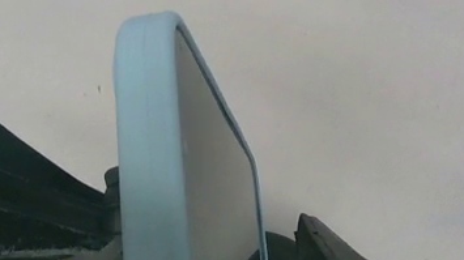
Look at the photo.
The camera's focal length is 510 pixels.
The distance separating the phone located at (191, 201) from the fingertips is 4.9 centimeters.
